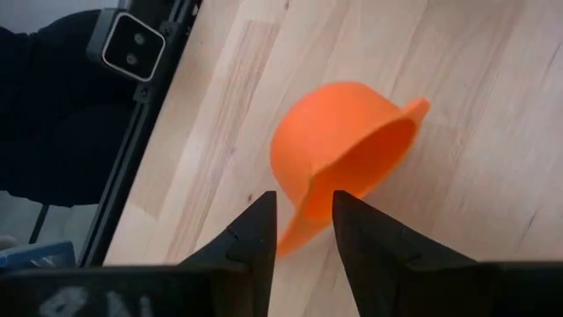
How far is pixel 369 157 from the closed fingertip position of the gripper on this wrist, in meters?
0.056

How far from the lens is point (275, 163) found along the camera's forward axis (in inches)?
5.29

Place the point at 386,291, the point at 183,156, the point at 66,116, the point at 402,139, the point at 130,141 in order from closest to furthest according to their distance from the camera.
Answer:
the point at 386,291 → the point at 402,139 → the point at 183,156 → the point at 130,141 → the point at 66,116

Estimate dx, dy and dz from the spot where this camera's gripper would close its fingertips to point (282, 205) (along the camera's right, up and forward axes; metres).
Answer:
(-0.010, -0.013, 0.081)

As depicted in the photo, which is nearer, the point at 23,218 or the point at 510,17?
the point at 510,17

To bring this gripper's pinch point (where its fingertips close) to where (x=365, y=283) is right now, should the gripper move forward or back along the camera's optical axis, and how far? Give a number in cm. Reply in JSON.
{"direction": "back", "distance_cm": 3.3}

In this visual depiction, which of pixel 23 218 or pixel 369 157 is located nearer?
pixel 369 157

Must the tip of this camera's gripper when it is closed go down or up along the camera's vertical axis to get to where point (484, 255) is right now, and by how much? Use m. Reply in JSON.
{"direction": "down", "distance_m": 0.030}

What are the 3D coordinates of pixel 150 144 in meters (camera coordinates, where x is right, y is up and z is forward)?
(-0.117, 0.012, 0.254)

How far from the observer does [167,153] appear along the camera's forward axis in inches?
9.61

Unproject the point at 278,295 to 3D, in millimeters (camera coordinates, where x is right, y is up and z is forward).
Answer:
(-2, -88, 182)

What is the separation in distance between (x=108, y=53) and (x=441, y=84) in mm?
233

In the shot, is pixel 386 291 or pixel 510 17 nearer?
pixel 386 291

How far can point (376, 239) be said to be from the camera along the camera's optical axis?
70 millimetres

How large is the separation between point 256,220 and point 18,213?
6.771 feet

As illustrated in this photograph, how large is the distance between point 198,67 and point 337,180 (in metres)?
0.166

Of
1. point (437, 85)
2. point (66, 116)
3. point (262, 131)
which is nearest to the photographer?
point (437, 85)

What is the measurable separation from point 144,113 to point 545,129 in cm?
28.3

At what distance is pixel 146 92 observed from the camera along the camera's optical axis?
10.08 inches

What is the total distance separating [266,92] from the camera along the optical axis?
8.27 inches

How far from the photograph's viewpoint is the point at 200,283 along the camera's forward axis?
33 mm

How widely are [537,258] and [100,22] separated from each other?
31.3 cm

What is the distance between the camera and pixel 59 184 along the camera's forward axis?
0.481m

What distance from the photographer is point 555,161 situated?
134 mm

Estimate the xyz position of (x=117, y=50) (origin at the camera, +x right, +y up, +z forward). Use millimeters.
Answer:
(-128, 84, 219)

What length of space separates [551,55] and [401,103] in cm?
7.2

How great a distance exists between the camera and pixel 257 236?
68mm
